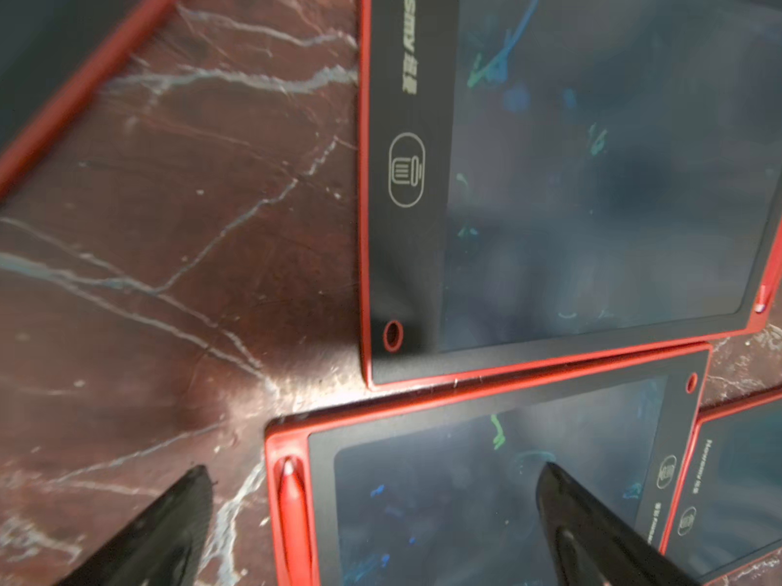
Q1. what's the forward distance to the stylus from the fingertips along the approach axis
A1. To be level with the stylus, the gripper must still advance 0.5 inches.

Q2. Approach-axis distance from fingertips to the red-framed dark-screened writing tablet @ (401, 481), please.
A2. In the gripper's forward direction, the gap from the tips to the red-framed dark-screened writing tablet @ (401, 481) measures 1.0 inches.

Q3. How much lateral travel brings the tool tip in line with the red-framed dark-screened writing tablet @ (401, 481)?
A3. The arm's lateral step to align the jaws with the red-framed dark-screened writing tablet @ (401, 481) is 0.5 inches to the right.

